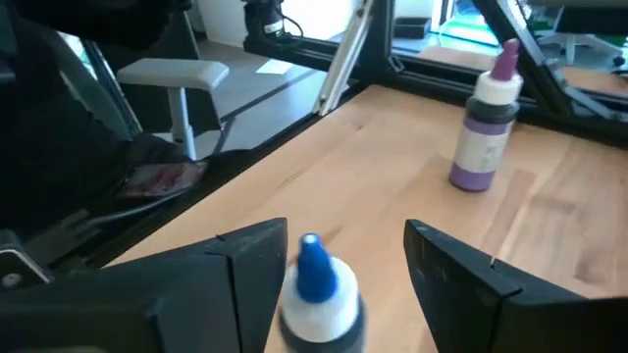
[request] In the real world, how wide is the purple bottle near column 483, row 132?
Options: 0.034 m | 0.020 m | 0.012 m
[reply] 0.034 m
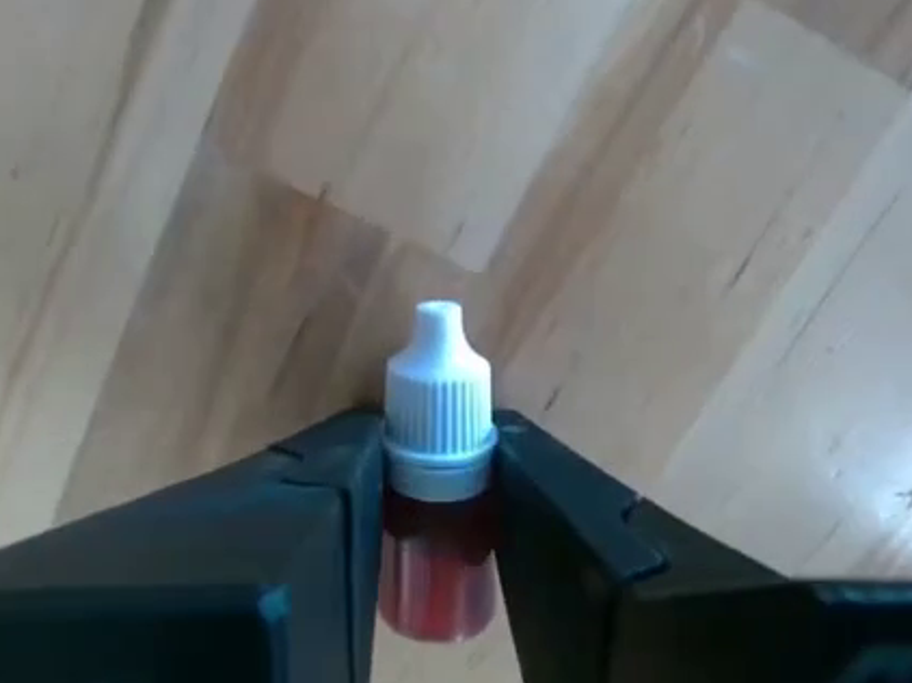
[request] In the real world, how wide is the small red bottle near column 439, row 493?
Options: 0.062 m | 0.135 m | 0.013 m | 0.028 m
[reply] 0.013 m
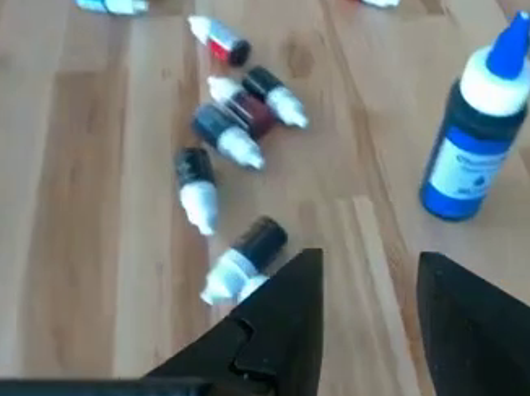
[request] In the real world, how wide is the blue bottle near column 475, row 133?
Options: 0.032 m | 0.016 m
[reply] 0.032 m
